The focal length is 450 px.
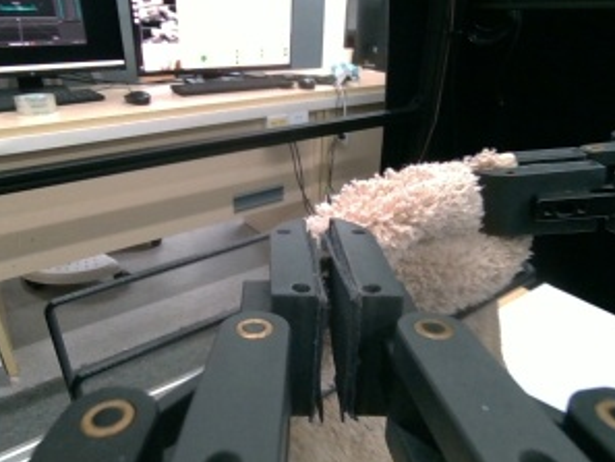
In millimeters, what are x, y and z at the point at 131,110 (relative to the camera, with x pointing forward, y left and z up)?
(1255, 507, 345)

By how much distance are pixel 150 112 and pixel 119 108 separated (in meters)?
0.10

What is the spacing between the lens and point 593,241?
52.82 inches

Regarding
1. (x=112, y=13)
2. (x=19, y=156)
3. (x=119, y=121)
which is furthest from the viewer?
(x=112, y=13)

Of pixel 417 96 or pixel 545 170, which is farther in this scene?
pixel 417 96

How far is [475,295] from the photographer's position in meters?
0.17

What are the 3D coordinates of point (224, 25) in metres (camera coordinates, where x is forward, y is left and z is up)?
(1.618, 0.305, 0.748)

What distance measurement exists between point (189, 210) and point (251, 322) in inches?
56.87

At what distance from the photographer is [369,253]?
0.303 feet

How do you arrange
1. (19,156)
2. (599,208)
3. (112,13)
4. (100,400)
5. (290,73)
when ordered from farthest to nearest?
(290,73)
(112,13)
(19,156)
(599,208)
(100,400)

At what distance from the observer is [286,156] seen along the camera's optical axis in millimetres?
1629

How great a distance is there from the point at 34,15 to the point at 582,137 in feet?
5.38

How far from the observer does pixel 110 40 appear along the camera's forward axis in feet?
4.78

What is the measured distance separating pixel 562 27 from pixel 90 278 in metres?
1.72

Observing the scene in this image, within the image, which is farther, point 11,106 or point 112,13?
point 112,13

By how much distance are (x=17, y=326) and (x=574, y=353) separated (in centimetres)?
161.9

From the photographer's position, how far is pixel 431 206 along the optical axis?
0.501 feet

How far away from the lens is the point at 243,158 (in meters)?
1.52

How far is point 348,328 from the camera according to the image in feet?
0.26

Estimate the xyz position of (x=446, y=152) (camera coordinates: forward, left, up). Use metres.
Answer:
(1.536, -0.457, 0.262)

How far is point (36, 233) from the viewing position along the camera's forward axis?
3.894 ft

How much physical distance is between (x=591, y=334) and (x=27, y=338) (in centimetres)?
154.9

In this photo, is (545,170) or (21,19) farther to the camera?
(21,19)
